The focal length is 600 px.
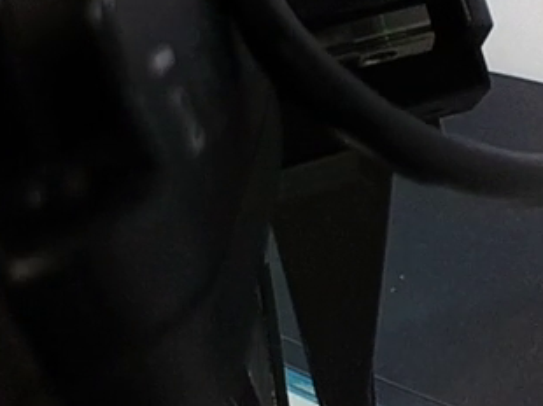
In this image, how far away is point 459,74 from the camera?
0.324 feet

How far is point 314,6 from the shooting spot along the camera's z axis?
9.6 centimetres

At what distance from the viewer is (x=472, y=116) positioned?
0.431 metres

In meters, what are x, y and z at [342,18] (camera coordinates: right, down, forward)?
(0.012, -0.031, 0.097)

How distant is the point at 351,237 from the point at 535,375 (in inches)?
10.07

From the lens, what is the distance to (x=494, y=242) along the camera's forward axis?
0.359 meters

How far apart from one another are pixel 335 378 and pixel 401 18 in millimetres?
66

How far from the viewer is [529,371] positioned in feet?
0.989

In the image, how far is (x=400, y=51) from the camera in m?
0.099

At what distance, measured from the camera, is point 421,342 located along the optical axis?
1.088 feet

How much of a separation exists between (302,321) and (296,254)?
1.3 cm

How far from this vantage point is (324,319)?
104 millimetres

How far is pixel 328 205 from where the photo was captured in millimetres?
96

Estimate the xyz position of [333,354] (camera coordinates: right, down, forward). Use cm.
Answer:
(1.1, 2.7, 10.6)

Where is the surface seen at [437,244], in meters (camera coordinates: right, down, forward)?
(0.104, 0.026, 0.370)
